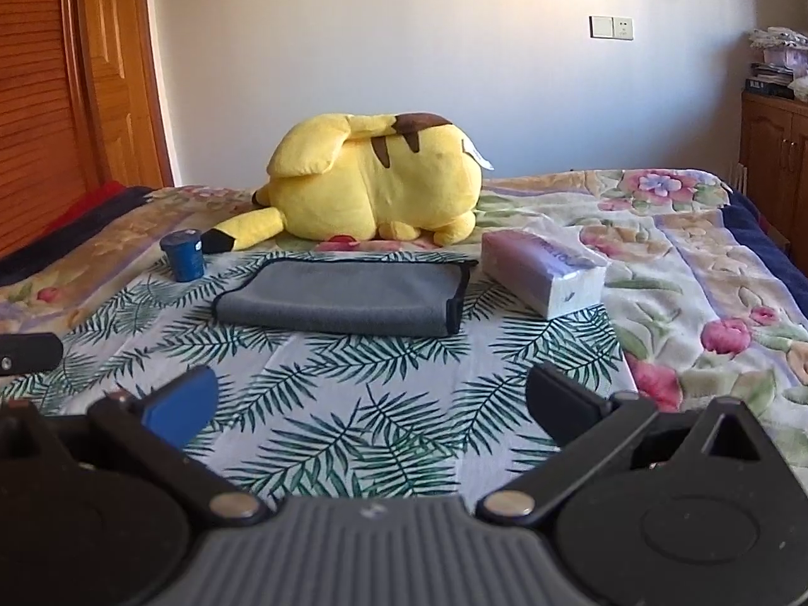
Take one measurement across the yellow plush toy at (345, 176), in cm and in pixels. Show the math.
Real span: about 21.8 cm
Edges: (343, 114), (347, 235)
Span in the image = sqrt((347 - 343)^2 + (235 - 114)^2) = 121 px
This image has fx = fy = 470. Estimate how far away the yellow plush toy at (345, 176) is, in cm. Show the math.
Depth = focal length * real span / span in the image = 470 * 21.8 / 121 = 84.7 cm
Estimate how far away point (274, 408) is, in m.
0.403
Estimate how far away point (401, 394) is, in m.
0.411
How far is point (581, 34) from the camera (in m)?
1.459
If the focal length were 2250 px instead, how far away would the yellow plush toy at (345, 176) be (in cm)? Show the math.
Depth = focal length * real span / span in the image = 2250 * 21.8 / 121 = 405.4 cm
